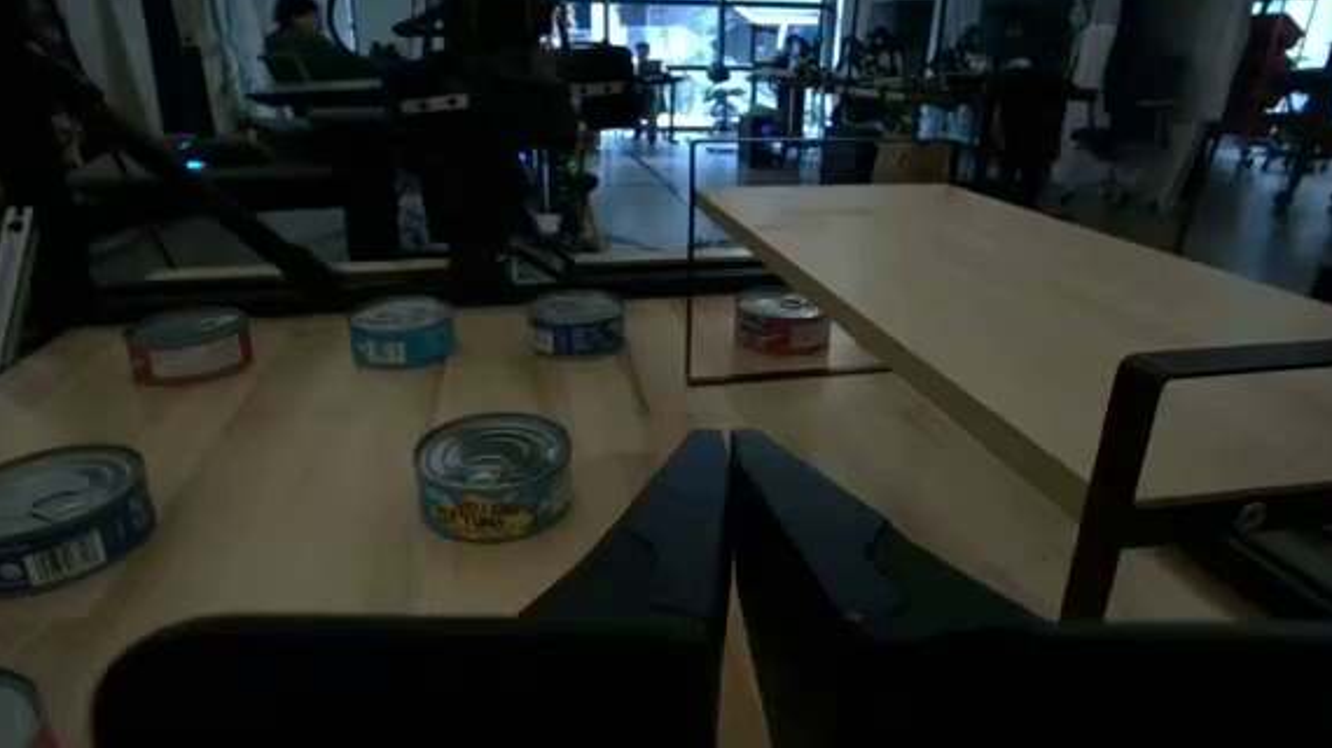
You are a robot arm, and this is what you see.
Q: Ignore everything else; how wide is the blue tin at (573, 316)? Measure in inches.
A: Probably around 2.9 in.
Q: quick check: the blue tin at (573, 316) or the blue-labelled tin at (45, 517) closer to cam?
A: The blue-labelled tin is closer.
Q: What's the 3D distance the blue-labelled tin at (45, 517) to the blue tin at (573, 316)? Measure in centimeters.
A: Around 35.8 cm.
